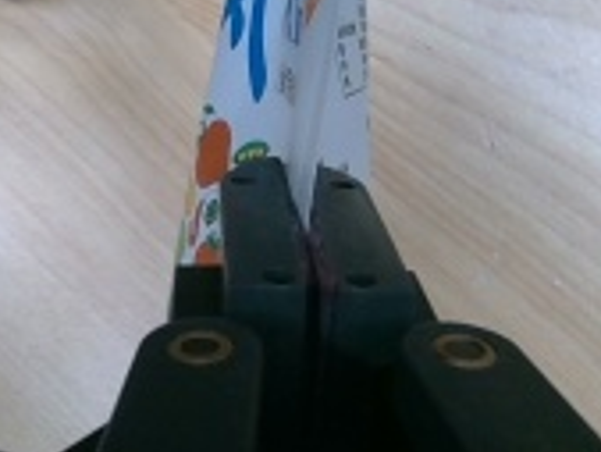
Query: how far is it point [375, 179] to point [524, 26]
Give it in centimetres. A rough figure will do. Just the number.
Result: 7
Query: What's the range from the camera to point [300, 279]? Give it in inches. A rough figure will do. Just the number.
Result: 3
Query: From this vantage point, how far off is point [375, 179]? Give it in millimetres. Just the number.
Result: 247
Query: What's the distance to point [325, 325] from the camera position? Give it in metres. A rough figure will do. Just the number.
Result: 0.08
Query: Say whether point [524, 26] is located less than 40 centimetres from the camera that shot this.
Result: Yes.
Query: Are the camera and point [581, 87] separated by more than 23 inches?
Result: No.
